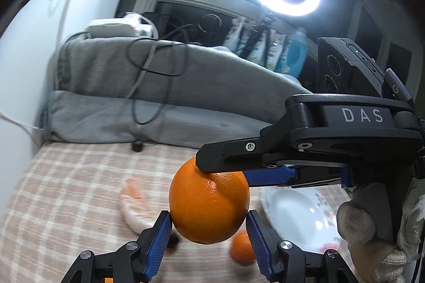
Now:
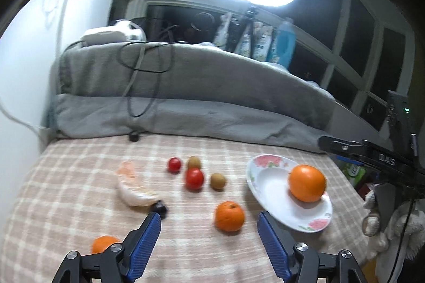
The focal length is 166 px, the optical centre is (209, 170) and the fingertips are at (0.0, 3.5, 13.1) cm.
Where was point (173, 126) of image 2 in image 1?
[181, 137]
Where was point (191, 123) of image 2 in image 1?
[201, 135]
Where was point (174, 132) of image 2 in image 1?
[181, 143]
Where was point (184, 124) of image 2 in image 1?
[193, 136]
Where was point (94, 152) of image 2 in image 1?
[93, 162]
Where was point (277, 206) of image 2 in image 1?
[290, 230]
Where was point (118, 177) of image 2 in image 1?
[123, 197]
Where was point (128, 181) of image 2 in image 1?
[134, 204]
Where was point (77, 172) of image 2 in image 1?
[73, 185]
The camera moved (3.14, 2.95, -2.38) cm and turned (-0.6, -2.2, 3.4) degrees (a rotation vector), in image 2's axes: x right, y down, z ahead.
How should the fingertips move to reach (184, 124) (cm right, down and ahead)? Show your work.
Match in image 1: (193, 136)
Lens distortion: too large to triangulate
Estimated depth ≈ 34.4 cm
Right of the camera ≈ -5.4 cm
Down from the camera ≈ -9.8 cm
From the fingertips = (right, down, depth) − fingertips = (-5.4, -9.8, 34.4) − (0.0, 3.5, 13.1) = (-5.4, -13.3, 21.3) cm
If I closed now, would that point be between the fingertips? no
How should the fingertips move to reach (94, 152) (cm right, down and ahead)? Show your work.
Match in image 1: (93, 162)
Lens distortion: too large to triangulate
Estimated depth ≈ 26.1 cm
Right of the camera ≈ -22.0 cm
Down from the camera ≈ -3.4 cm
From the fingertips = (right, down, depth) − fingertips = (-22.0, -3.4, 26.1) − (0.0, 3.5, 13.1) = (-22.0, -6.9, 13.0) cm
If I closed now, would that point be between the fingertips? no
